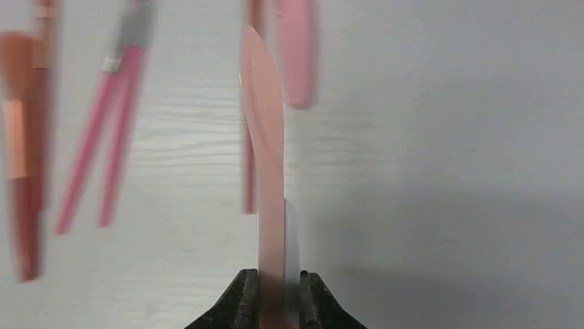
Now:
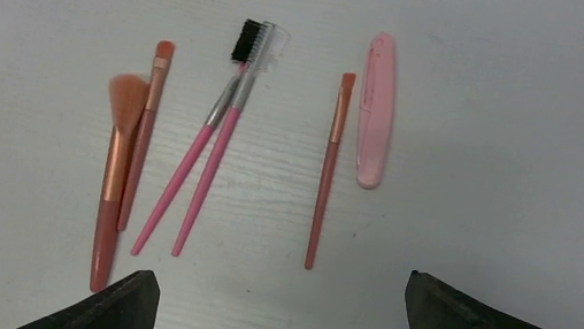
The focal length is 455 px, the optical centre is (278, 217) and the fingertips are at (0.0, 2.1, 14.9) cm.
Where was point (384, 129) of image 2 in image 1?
[305, 34]
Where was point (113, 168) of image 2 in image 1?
[11, 141]
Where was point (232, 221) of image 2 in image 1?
[158, 175]
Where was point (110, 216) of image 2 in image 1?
[22, 196]
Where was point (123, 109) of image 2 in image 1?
[8, 73]
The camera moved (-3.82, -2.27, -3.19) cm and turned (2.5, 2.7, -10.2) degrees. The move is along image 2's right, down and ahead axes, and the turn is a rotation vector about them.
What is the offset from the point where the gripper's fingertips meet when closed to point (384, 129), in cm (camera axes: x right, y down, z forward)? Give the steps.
Same point in image 1: (305, 34)
Lens distortion: small
Corrected for the turn = (305, 34) rotated by (-2.5, -2.7, 10.2) degrees = (313, 63)
Parallax in x = 313 - 384 = -71 px
Pixels from centre = 313 - 278 = 35 px
Depth = (focal length * move right - pixels from centre * move ahead) / parallax = (455 * (-3.82) - 35 * (-3.19)) / (-71) = (-1738.1 - (-111.65)) / (-71) = -1626.45 / (-71) = 22.9 cm
Right of the camera = (x - centre x) * depth / focal length = (384 - 278) * 22.9 / 455 = 5.3 cm
Down from the camera = (y - centre y) * depth / focal length = (129 - 217) * 22.9 / 455 = -4.4 cm
Offset = (right, down, depth) - fingertips = (5.3, -4.4, 22.9) - (0.0, 2.1, 14.9) = (5.3, -6.5, 8.0) cm
Between the fingers? no
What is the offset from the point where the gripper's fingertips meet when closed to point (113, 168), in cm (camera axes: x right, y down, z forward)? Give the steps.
Same point in image 1: (11, 141)
Lens distortion: small
Corrected for the turn = (11, 141) rotated by (-2.5, -2.7, 10.2) degrees = (0, 111)
Parallax in x = 0 - 113 = -113 px
Pixels from centre = 0 - 278 = -278 px
Depth = (focal length * move right - pixels from centre * move ahead) / parallax = (455 * (-3.82) - (-278) * (-3.19)) / (-113) = (-1738.1 - 886.82) / (-113) = -2624.92 / (-113) = 23.2 cm
Right of the camera = (x - centre x) * depth / focal length = (113 - 278) * 23.2 / 455 = -8.4 cm
Down from the camera = (y - centre y) * depth / focal length = (168 - 217) * 23.2 / 455 = -2.5 cm
Offset = (right, down, depth) - fingertips = (-8.4, -2.5, 23.2) - (0.0, 2.1, 14.9) = (-8.4, -4.6, 8.3) cm
Between the fingers? no
